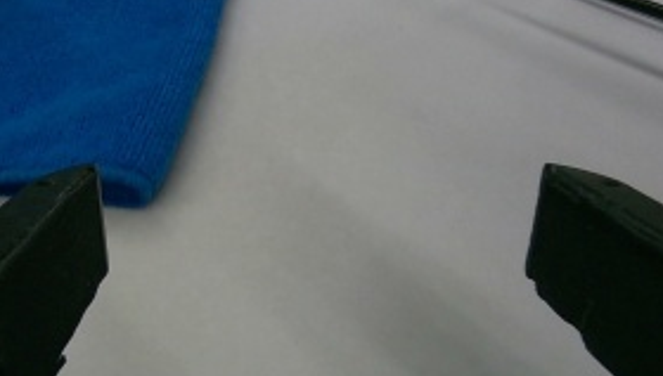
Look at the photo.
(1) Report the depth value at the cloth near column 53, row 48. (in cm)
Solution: About 21.4 centimeters.
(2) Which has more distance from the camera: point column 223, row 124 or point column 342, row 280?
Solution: Point column 223, row 124.
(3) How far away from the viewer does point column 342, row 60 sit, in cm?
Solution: About 20.6 centimeters.
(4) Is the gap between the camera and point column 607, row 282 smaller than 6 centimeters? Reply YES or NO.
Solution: NO.
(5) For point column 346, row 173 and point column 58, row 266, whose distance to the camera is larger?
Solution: Point column 346, row 173.
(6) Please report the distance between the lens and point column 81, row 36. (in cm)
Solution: About 21.6 centimeters.
